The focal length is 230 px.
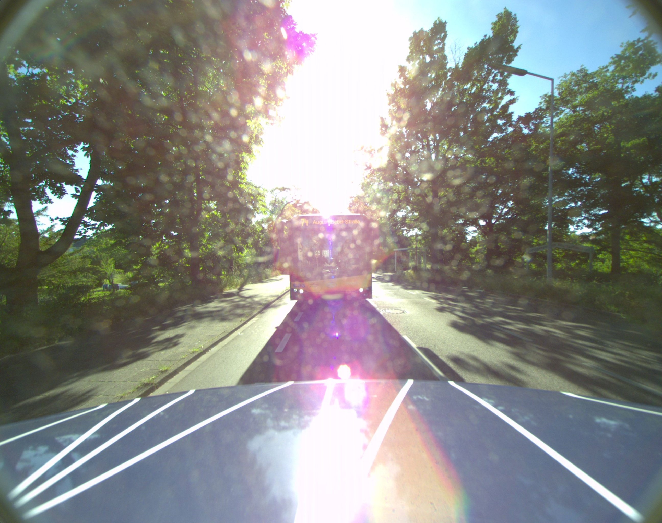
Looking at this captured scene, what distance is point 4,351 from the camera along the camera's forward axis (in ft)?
12.2

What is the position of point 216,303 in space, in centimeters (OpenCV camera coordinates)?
(-428, 145, 863)

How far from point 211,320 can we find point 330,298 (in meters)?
3.30

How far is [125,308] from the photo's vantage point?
616 cm

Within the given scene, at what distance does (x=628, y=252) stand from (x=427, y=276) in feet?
64.0

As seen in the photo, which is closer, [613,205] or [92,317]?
[92,317]

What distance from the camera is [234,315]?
6934mm

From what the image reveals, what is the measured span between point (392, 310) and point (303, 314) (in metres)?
2.84

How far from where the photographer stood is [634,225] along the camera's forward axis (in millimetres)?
13840

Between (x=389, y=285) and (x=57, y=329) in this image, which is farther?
(x=389, y=285)

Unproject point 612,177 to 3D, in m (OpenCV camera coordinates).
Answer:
(12.07, -3.72, 10.00)

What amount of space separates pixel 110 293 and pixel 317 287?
19.7 feet

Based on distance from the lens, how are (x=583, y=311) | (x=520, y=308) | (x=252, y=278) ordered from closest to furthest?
1. (x=583, y=311)
2. (x=520, y=308)
3. (x=252, y=278)

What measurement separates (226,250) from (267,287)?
10.3 feet

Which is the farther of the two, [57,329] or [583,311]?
[583,311]

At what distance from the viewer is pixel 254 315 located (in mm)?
6909

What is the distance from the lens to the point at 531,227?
15281mm

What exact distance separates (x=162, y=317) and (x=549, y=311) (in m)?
11.5

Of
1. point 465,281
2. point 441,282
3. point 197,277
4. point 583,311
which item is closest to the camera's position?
point 583,311

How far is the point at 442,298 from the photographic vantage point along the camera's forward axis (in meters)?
9.91

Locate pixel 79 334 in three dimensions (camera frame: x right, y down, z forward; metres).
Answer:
(-5.17, 1.44, 4.75)

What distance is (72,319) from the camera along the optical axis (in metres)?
5.53

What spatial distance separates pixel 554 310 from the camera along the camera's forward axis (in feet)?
22.9
